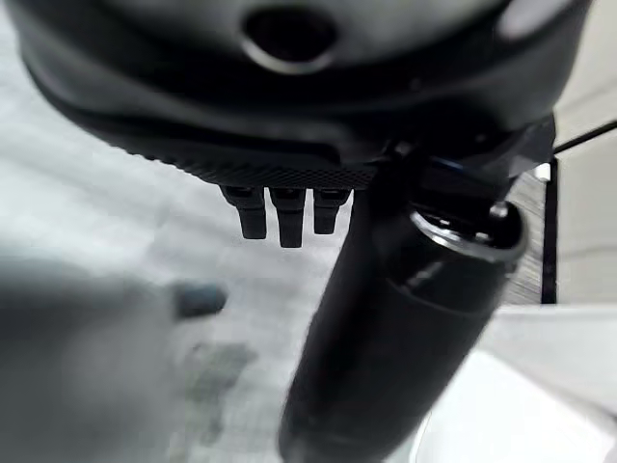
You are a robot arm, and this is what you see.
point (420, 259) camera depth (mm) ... 63
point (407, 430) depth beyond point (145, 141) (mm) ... 22
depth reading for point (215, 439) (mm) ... 511
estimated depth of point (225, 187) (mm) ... 100
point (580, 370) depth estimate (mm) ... 290
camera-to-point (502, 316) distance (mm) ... 346
